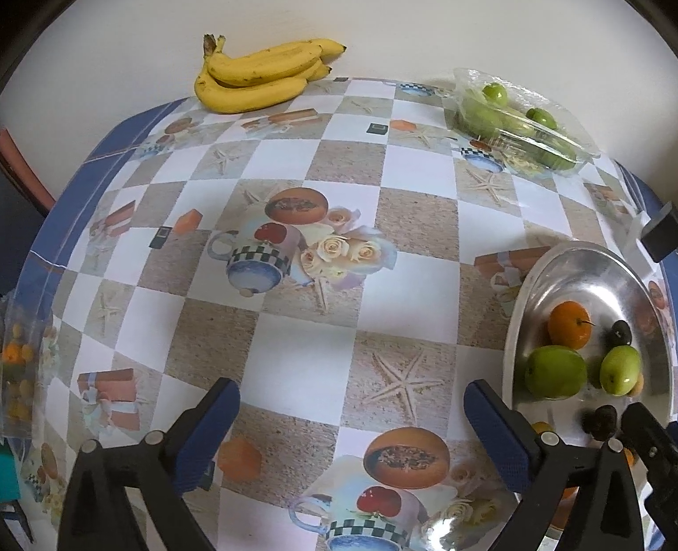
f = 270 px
> Which is closer: the spot at pixel (199, 471), the spot at pixel (343, 229)?
the spot at pixel (199, 471)
> I'd like the distance from the camera to the spot at pixel (548, 208). A rough figure will do. Say it as you would aloud.
twenty-one centimetres
> How long would a straight line from the spot at pixel (189, 259) to the spot at pixel (548, 208) be? A rough figure will do. Say it as you would aloud.
thirty-four centimetres
> In this image, is the spot at pixel (153, 334) over 8.8 centimetres away from the camera?
yes
> Can you see whether the spot at pixel (396, 288) or the spot at pixel (368, 105) is farther from the camera?
the spot at pixel (368, 105)
> Can you tell how far the spot at pixel (189, 259) is from the camera? A rough figure will do. Say it as you would aloud.
twenty centimetres
> How far do you reckon the spot at pixel (396, 288) is from the spot at pixel (153, 334)? A rough figure will do. Say it as you would aloud.
nineteen centimetres
